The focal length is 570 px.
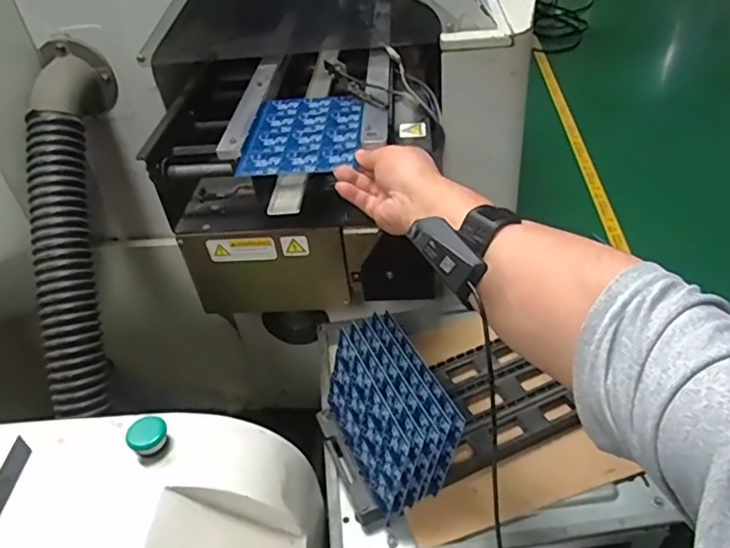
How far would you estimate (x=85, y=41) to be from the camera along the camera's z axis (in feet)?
2.815

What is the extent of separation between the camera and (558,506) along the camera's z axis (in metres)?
0.684

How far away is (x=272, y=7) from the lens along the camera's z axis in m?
1.144

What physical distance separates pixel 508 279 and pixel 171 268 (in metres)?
0.820

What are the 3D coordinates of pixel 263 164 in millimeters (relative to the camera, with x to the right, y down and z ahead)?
(-114, -124, 643)

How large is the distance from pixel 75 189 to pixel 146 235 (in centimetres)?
28.4

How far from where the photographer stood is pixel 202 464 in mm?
558

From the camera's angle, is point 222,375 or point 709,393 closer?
point 709,393

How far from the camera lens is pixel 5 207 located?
79.7cm

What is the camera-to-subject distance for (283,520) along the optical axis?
582 millimetres

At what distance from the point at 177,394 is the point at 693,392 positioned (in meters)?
1.208

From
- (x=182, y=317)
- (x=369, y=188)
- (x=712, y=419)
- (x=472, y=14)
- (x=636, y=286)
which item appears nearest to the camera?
(x=712, y=419)

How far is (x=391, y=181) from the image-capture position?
55.7 cm

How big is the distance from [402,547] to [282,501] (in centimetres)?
18.7

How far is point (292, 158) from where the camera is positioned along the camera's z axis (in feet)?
2.134

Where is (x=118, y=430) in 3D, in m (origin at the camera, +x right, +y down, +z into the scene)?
(-0.253, 0.160, 0.586)

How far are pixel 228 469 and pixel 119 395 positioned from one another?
0.833 metres

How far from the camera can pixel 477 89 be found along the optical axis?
33.05 inches

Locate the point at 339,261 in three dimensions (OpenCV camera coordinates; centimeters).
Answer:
(-3.7, -1.8, 84.8)

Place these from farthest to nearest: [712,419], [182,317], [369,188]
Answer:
[182,317] > [369,188] > [712,419]

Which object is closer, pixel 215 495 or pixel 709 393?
pixel 709 393

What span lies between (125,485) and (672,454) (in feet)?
1.537

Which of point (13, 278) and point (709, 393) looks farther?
point (13, 278)
